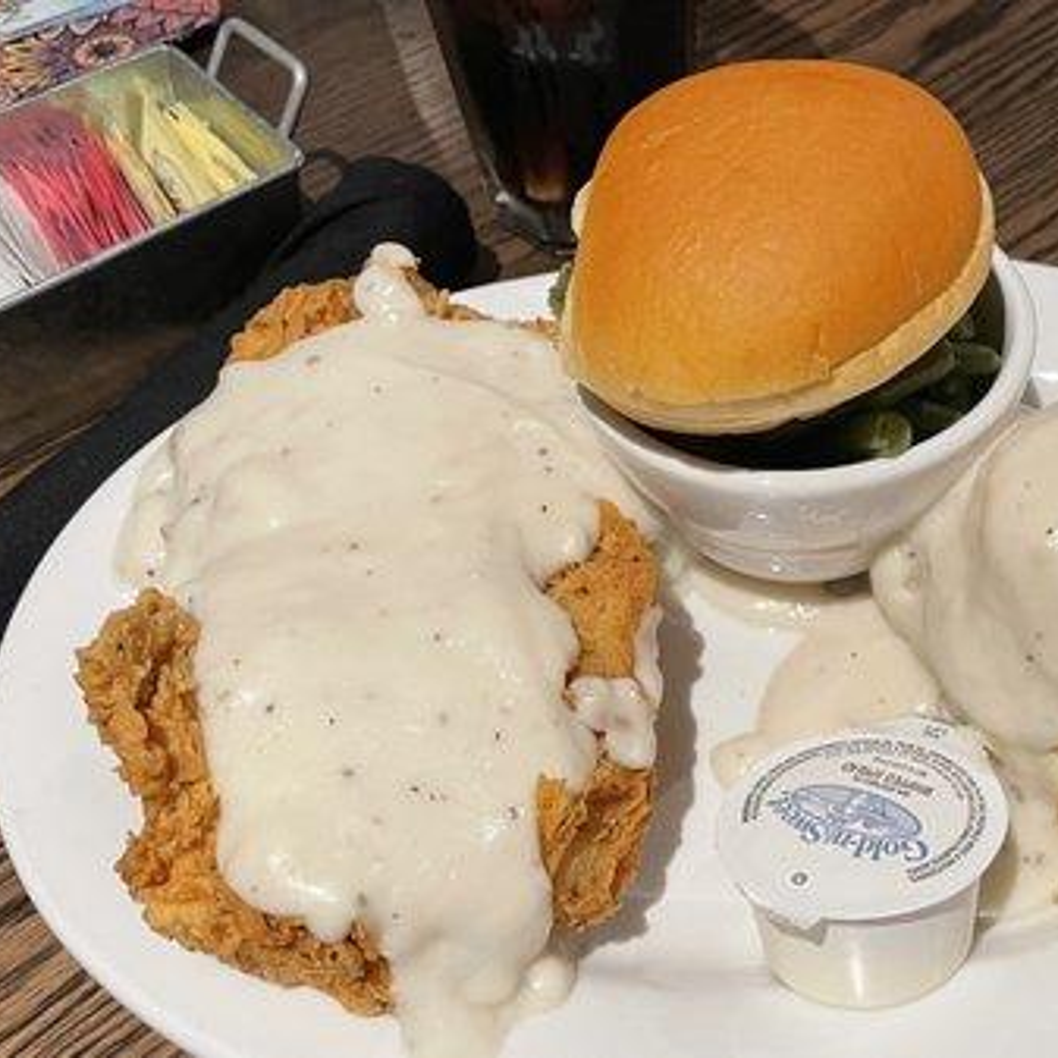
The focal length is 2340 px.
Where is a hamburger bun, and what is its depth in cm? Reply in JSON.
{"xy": [770, 246], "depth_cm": 43.2}
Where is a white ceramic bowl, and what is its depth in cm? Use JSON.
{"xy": [827, 494], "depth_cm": 44.8}
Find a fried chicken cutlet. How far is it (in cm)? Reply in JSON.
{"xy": [183, 786], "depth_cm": 41.3}
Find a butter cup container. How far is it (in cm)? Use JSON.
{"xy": [864, 858], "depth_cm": 41.2}
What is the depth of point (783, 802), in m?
0.424
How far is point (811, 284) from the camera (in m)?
0.429
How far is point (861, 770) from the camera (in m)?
0.428
